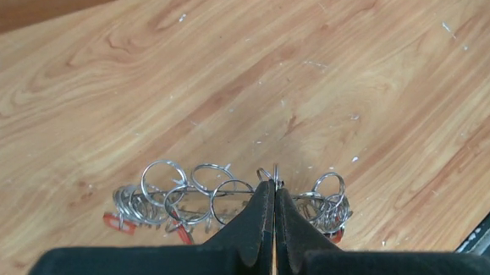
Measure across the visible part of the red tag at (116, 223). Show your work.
Physical size ≈ 2.9 cm
Opposite edges: (103, 217), (134, 231)
Apparent size = √((134 − 103)² + (231 − 217)²) = 34 px
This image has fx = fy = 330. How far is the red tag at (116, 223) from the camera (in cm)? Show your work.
Depth = focal length × physical size / apparent size = 330 × 2.9 / 34 = 28.1 cm
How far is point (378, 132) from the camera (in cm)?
33.7
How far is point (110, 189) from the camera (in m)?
0.287
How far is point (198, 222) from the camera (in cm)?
29.4
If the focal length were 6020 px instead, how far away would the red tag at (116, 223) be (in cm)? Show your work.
Depth = focal length × physical size / apparent size = 6020 × 2.9 / 34 = 513.5 cm
